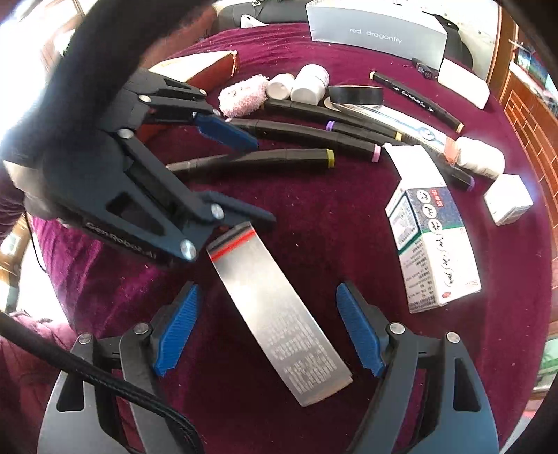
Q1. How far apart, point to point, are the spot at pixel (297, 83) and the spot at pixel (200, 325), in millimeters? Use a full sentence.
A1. The spot at pixel (297, 83) and the spot at pixel (200, 325) are 220 mm apart.

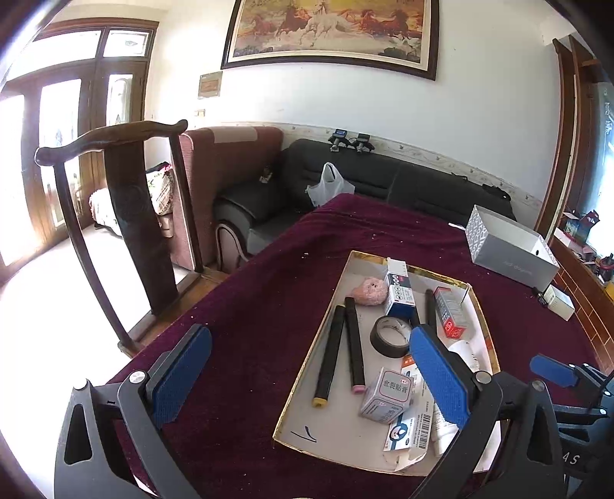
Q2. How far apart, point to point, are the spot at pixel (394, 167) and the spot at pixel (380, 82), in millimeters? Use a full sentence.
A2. The spot at pixel (394, 167) and the spot at pixel (380, 82) are 688 mm apart.

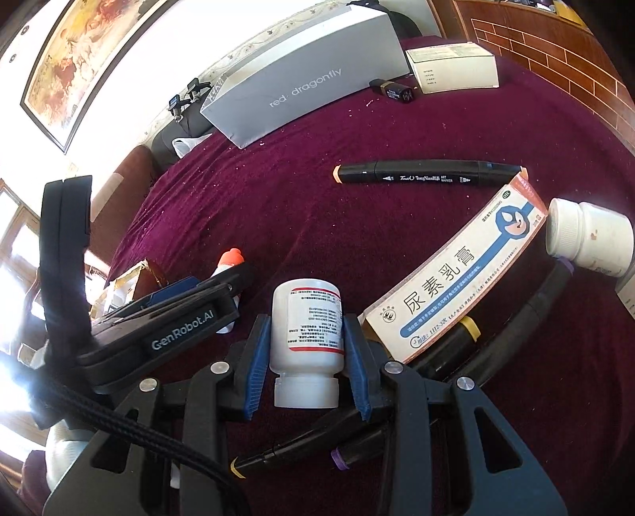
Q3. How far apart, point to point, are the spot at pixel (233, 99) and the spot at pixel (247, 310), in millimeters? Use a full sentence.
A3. The spot at pixel (233, 99) and the spot at pixel (247, 310) are 273 mm apart.

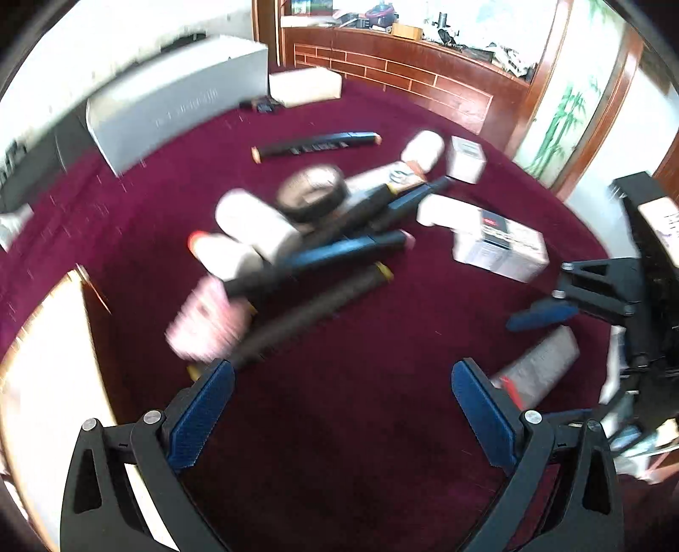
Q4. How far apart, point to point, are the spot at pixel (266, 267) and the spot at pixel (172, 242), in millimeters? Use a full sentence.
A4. The spot at pixel (266, 267) and the spot at pixel (172, 242) are 116 mm apart.

